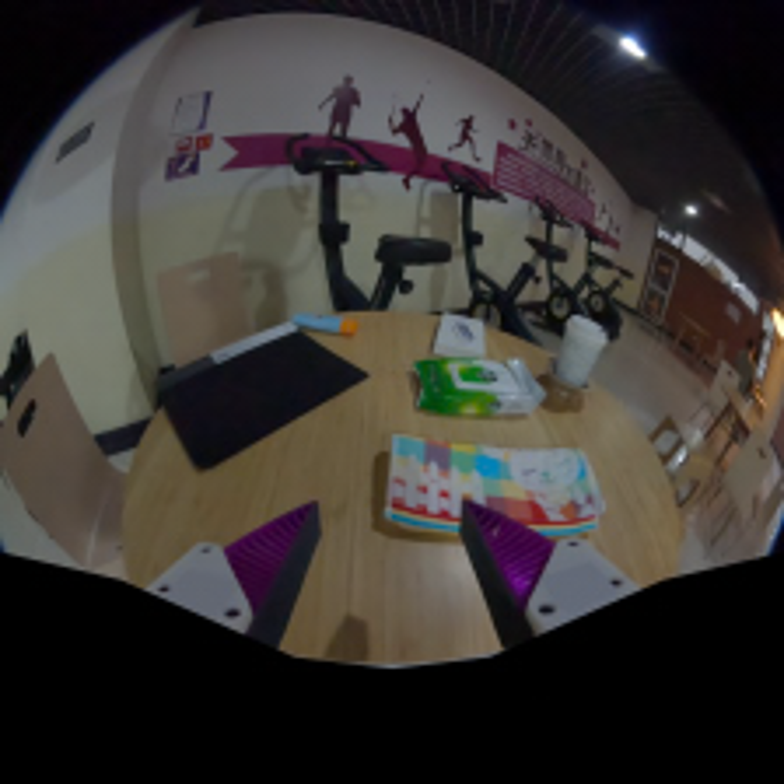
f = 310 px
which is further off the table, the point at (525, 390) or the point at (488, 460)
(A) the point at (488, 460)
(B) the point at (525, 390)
B
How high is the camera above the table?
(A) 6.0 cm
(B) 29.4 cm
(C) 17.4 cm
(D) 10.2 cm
B
